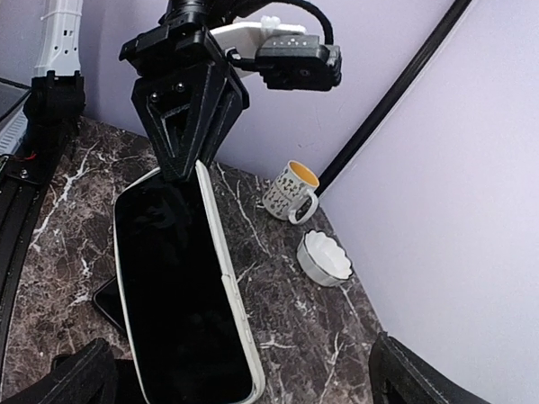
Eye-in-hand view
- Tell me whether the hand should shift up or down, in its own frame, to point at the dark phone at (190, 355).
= down
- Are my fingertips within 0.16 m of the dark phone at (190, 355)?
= Yes.
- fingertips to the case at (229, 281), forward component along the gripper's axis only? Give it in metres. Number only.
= 0.058
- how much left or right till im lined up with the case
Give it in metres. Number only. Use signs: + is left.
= 0.007
